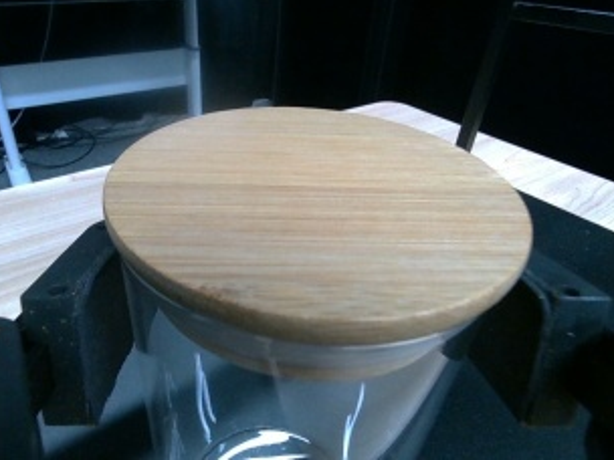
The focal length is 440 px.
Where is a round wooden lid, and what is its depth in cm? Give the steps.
Pixel: (308, 222)
Edges: (104, 207), (529, 246)
Size in the image = √((529 - 104)² + (246 - 207)²) = 427 px
Real size ≈ 6.9 cm
Distance from the camera = focal length × real size / size in the image = 440 × 6.9 / 427 = 7.1 cm
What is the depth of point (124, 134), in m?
2.064
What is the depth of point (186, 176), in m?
0.084
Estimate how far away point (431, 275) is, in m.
0.062
